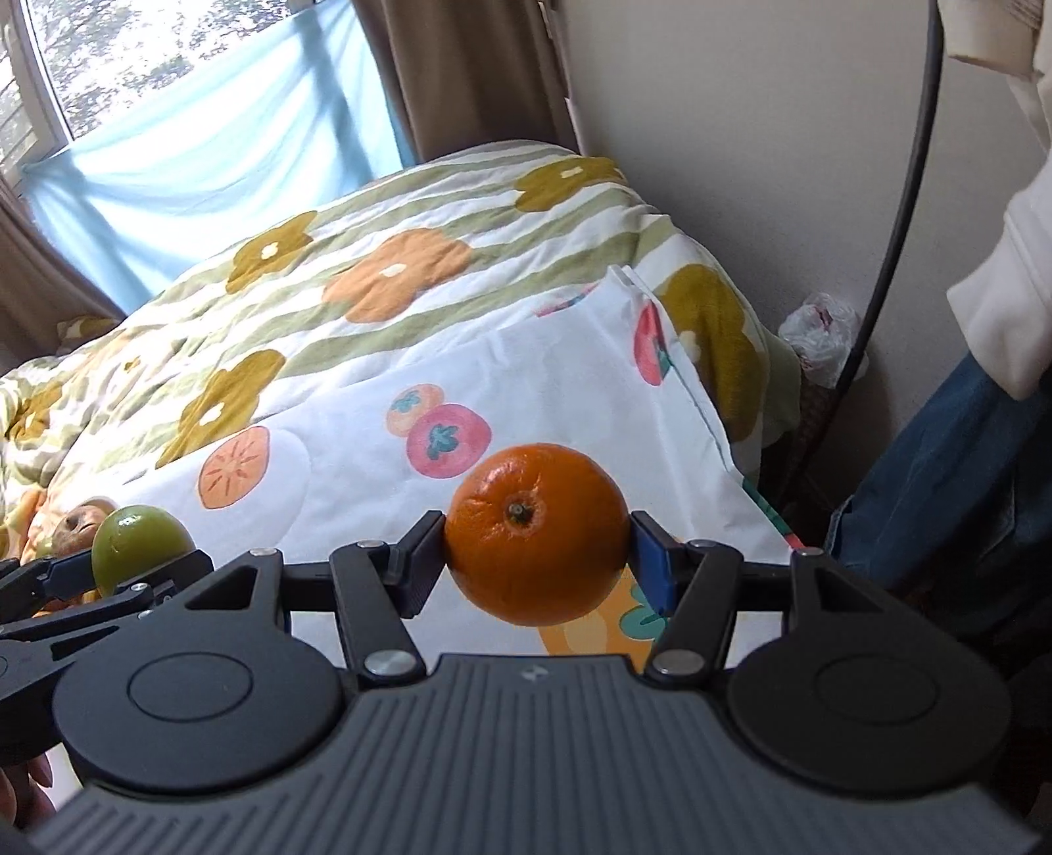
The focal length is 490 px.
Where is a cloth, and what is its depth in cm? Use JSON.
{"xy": [473, 72], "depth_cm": 115.6}
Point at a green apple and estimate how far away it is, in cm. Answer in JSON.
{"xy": [137, 538], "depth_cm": 14.3}
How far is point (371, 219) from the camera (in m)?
1.003
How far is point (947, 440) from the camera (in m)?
0.207
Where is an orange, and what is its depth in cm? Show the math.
Location: (534, 521)
Edges: (445, 535), (628, 535)
Apparent span = 628 - 445 = 183 px
Actual span ≈ 4.8 cm
Depth = focal length · actual span / apparent span = 490 · 4.8 / 183 = 12.9 cm
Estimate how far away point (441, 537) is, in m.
0.126
